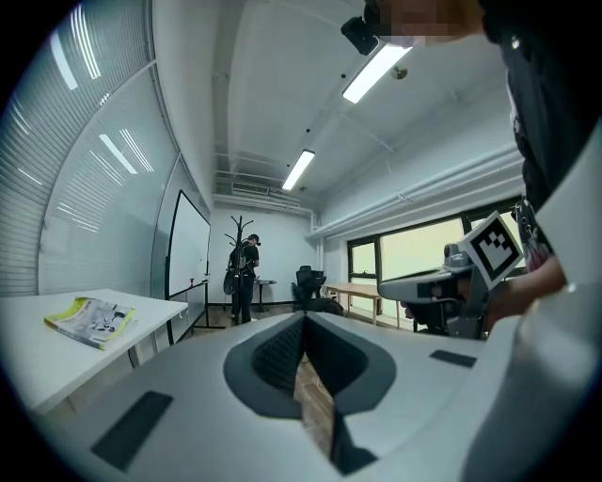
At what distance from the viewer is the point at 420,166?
1.582 metres

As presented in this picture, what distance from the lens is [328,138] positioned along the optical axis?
215.6 cm

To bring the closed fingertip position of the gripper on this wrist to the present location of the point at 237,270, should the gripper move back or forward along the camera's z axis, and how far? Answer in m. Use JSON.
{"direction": "forward", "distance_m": 1.452}

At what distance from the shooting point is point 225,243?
323.4 cm

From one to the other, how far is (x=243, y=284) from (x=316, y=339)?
2.466 m

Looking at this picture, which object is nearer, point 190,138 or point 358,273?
point 190,138

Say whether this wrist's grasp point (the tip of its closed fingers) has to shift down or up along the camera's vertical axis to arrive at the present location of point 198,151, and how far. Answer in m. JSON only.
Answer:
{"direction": "up", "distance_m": 1.436}

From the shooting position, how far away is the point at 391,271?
7.902ft

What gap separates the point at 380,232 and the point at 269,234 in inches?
103.85

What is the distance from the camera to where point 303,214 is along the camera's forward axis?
3.993 meters

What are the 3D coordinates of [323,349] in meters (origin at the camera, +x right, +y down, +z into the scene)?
(0.014, 0.070, 0.078)

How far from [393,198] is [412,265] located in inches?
48.99

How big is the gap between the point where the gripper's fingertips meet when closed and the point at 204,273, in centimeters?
216.0

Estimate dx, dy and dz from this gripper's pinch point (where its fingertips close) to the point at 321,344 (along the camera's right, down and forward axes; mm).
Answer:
(5, 14, -29)

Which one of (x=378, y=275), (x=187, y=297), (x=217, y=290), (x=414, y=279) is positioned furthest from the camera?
(x=217, y=290)

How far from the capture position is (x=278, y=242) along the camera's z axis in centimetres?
376.1

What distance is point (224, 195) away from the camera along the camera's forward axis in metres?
3.070

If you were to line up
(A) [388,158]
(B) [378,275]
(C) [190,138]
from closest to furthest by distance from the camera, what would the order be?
(C) [190,138], (A) [388,158], (B) [378,275]

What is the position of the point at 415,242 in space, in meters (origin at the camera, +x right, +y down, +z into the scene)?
(1.954, 0.027, 2.061)

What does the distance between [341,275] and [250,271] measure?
207.0 cm

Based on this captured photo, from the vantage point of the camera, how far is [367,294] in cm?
177.2

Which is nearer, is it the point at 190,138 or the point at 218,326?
the point at 190,138

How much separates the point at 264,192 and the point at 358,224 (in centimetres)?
223.3

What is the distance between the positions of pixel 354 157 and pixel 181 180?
9.700ft

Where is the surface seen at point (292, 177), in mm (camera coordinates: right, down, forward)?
(-172, -1178, 2502)

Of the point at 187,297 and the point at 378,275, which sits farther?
the point at 378,275

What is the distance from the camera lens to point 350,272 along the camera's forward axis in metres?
3.331
